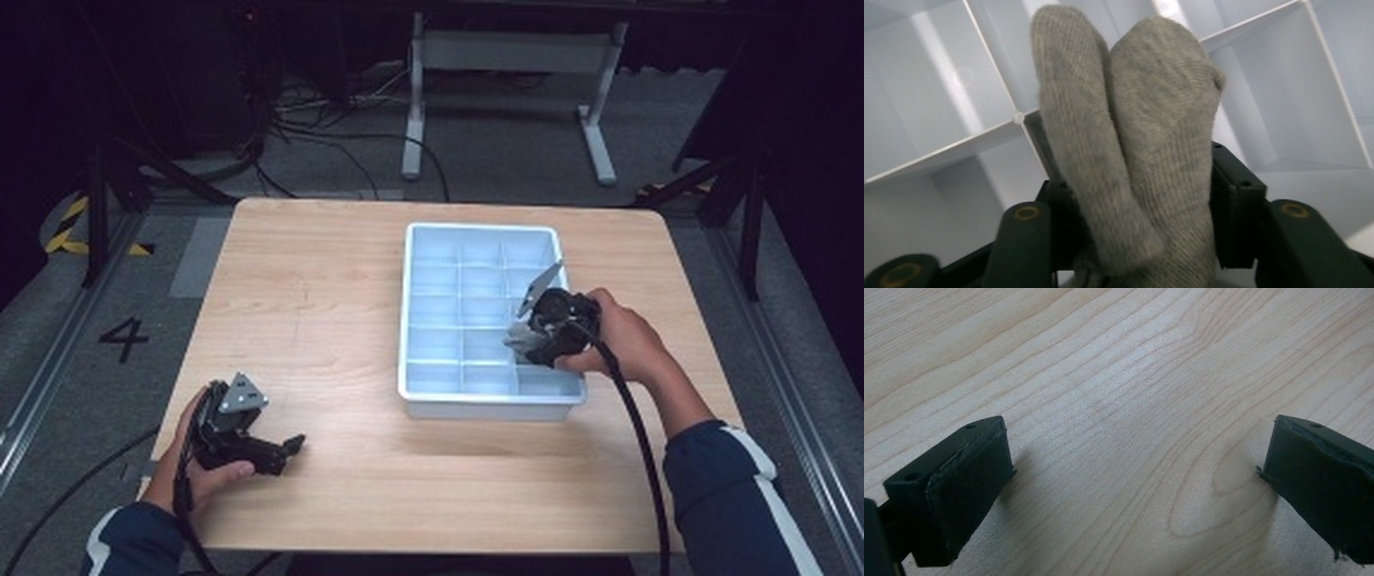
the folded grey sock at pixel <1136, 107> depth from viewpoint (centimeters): 7
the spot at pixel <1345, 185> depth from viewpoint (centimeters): 12
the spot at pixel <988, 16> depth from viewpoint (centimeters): 14
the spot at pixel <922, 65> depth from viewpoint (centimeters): 14
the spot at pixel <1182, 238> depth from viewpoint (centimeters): 7
